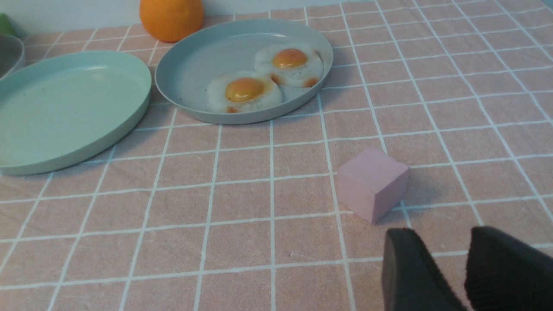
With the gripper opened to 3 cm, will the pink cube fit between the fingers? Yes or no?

no

